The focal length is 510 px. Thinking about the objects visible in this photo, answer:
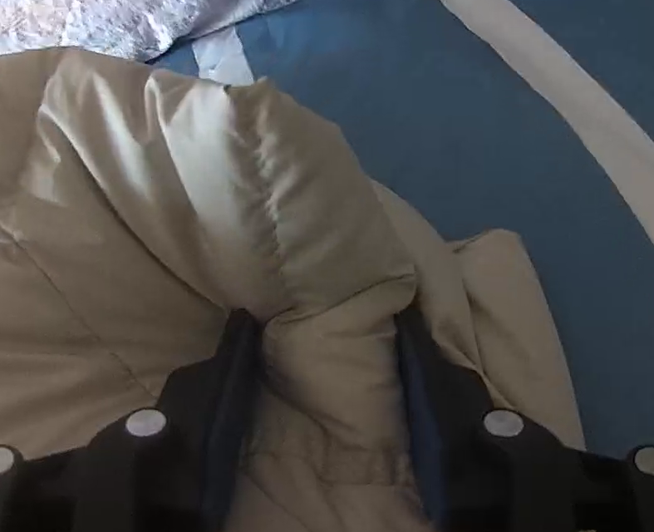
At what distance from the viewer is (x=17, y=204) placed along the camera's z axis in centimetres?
11.6

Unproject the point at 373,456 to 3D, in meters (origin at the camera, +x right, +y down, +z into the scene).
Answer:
(0.010, 0.040, 0.102)

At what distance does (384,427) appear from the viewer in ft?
0.337

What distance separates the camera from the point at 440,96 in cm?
18.6

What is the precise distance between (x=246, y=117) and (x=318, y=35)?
163mm

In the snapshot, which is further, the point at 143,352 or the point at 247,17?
the point at 247,17

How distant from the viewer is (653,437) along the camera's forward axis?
10.3 cm

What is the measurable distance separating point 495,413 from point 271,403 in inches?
1.98

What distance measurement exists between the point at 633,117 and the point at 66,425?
19.3cm

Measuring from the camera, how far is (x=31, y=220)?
0.379 feet

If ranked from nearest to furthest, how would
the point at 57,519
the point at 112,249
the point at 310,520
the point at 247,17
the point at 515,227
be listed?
the point at 57,519 → the point at 310,520 → the point at 112,249 → the point at 515,227 → the point at 247,17

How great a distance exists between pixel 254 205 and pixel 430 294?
44mm

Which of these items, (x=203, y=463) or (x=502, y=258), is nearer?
(x=203, y=463)

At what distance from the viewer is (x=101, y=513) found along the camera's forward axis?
0.197ft

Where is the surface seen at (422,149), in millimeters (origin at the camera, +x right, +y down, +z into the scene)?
(34, -41, 176)

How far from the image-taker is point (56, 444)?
0.104 m

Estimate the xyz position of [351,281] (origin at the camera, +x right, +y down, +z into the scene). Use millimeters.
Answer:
(5, 3, 111)

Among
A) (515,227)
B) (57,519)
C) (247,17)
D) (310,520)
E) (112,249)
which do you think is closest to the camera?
(57,519)

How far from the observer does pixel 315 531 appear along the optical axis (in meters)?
0.096

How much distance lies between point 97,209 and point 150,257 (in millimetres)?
18

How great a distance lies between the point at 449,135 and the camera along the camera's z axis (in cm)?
17.5

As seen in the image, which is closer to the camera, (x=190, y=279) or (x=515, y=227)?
(x=190, y=279)

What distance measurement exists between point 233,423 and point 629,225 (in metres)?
0.121
